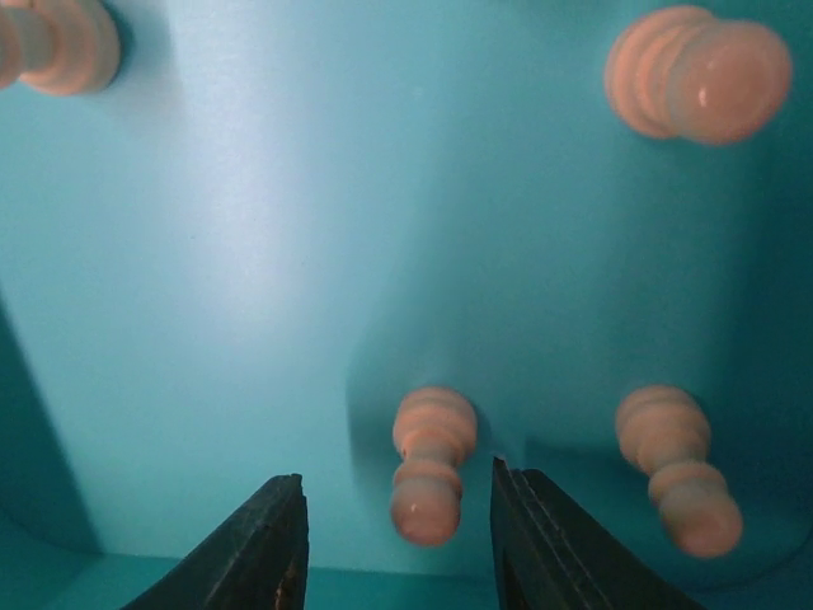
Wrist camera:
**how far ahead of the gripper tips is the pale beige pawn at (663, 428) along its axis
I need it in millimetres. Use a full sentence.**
In the gripper's forward direction, the gap from the tips to the pale beige pawn at (663, 428) measures 6 mm.

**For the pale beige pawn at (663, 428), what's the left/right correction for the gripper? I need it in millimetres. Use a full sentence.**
Lining my fingers up with the pale beige pawn at (663, 428) takes a sideways move of 44 mm right.

